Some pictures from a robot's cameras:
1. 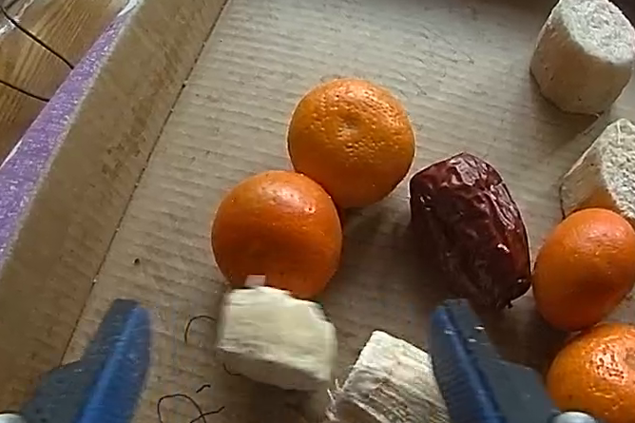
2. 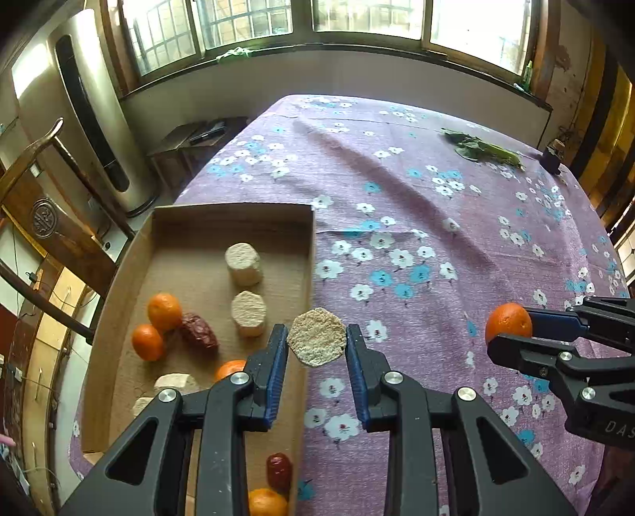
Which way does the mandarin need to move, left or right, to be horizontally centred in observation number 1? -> left
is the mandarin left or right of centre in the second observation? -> left
